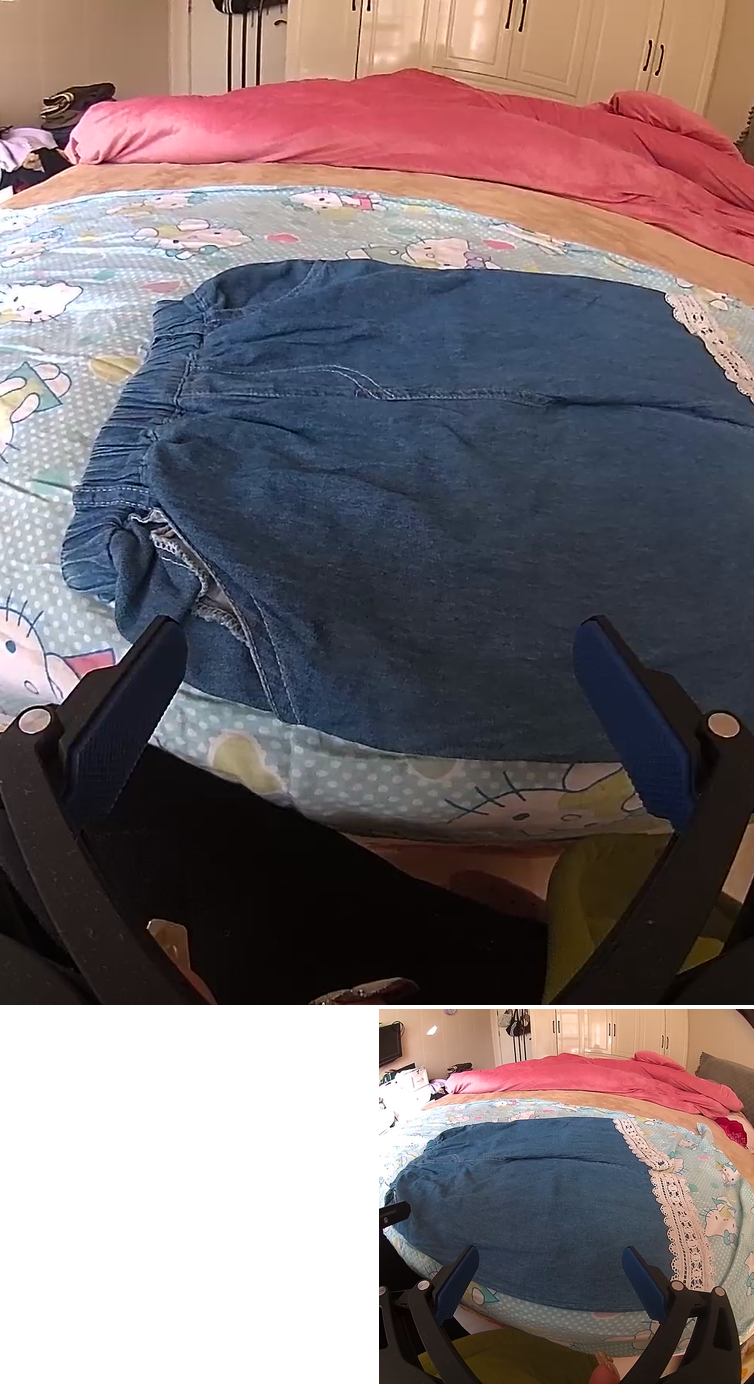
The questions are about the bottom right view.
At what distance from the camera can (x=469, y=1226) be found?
0.183 m

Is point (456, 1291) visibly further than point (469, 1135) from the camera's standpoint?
No

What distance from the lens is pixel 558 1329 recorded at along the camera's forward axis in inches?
5.55

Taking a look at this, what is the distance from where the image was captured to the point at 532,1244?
17.3cm

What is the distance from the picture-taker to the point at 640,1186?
234 mm

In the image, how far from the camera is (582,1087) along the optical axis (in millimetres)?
690

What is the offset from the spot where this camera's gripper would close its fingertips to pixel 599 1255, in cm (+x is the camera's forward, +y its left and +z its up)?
(3.8, -4.4, -1.9)

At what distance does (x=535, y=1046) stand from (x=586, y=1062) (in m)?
1.830

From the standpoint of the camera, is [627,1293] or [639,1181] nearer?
[627,1293]

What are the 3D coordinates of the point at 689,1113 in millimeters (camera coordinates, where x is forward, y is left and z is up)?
(677, -645, 423)

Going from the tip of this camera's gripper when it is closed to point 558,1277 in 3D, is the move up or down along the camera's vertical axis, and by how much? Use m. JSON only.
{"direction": "down", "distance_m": 0.037}

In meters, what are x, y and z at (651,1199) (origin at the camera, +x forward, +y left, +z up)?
(0.218, -0.115, -0.004)

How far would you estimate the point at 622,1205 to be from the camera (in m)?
0.208

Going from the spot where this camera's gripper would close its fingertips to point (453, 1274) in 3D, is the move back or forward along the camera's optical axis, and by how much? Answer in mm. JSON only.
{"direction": "back", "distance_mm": 61}

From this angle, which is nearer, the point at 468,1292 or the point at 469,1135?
the point at 468,1292

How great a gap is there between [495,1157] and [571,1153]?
0.410ft

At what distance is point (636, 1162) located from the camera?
28.6 cm

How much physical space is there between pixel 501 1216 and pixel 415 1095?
1.883 meters

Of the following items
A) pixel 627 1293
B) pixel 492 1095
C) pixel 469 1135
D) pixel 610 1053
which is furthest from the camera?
pixel 610 1053

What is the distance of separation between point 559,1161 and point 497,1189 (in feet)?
0.330

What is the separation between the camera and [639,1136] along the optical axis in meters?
0.376

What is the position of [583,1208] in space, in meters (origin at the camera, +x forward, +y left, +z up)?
(0.204, -0.020, -0.014)

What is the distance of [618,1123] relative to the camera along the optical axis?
0.412 m

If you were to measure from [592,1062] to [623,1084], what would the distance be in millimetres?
443

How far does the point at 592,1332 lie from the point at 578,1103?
593 mm

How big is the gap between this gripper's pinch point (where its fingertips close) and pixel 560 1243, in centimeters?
4.7

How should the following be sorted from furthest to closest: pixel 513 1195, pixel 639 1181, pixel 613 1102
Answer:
pixel 613 1102 → pixel 639 1181 → pixel 513 1195
